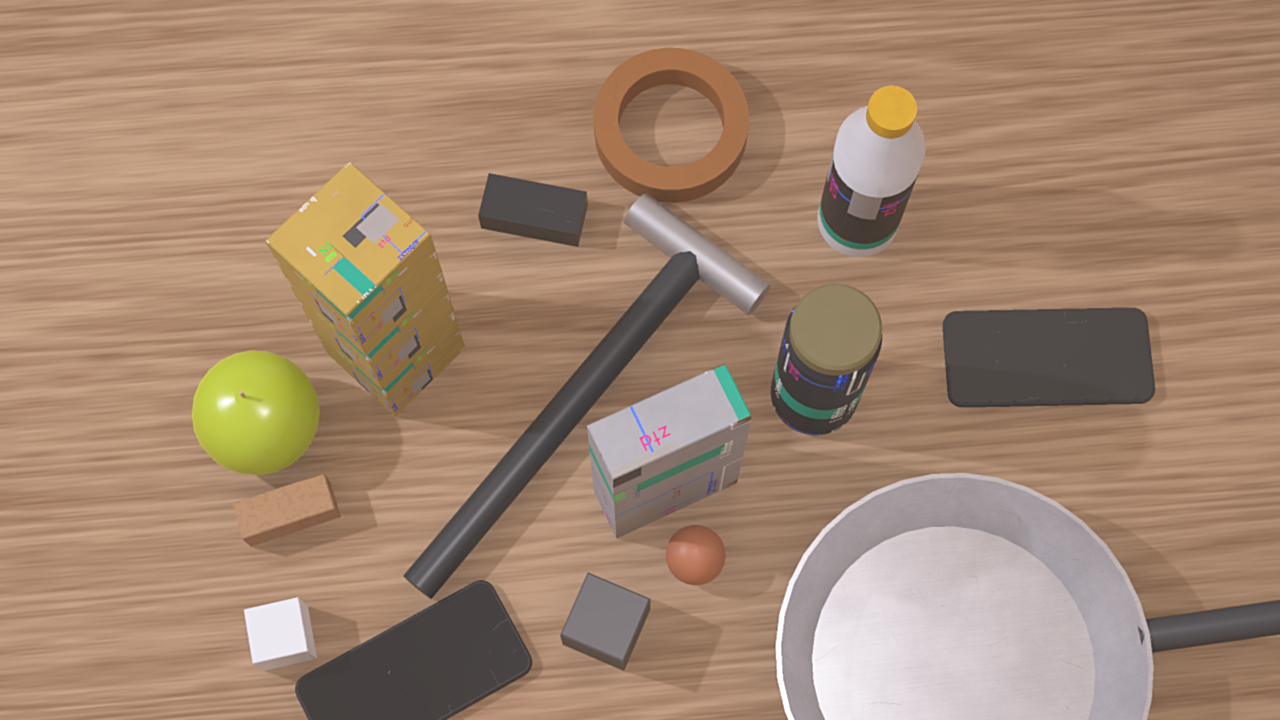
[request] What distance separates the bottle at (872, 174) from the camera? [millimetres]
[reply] 1138 mm.
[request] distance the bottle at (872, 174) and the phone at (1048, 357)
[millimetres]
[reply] 203 mm.
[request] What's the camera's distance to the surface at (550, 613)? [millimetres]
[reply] 1190 mm.
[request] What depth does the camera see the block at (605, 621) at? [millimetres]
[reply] 1144 mm.
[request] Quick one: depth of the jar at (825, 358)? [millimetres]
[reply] 1085 mm.
